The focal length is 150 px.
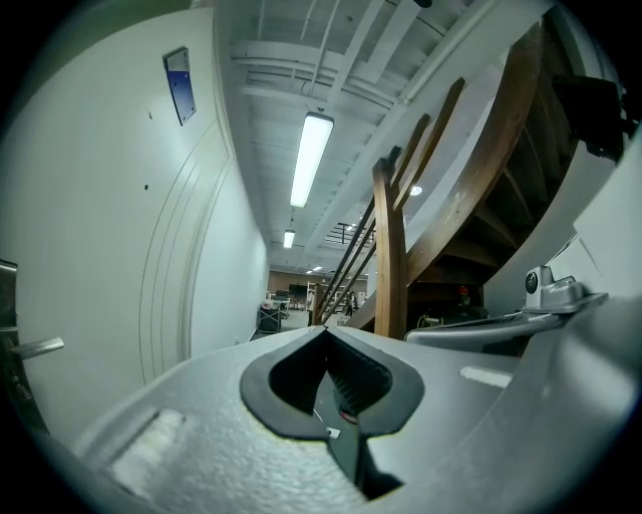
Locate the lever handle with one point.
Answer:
(27, 349)

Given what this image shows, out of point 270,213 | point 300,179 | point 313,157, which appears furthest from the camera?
point 270,213

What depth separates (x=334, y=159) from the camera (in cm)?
145.4

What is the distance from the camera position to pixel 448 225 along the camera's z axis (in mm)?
636

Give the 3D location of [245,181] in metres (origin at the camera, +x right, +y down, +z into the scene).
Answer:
(-0.779, -0.764, 1.368)

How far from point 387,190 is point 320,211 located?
1.637 metres

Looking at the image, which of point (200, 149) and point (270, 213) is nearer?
point (200, 149)

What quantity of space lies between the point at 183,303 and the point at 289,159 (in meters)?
1.640

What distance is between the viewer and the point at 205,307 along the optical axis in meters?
0.896

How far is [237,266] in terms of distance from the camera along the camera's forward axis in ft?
5.261

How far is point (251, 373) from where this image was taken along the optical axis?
1.92 inches

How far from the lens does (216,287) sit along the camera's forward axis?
108.5 centimetres

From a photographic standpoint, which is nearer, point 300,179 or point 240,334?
point 300,179

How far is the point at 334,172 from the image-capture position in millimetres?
1642

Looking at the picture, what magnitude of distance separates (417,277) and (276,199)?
222.7cm

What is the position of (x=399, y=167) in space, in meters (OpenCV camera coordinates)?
(0.571, -0.643, 0.936)

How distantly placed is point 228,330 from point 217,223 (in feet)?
3.810

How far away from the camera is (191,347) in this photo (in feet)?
2.212
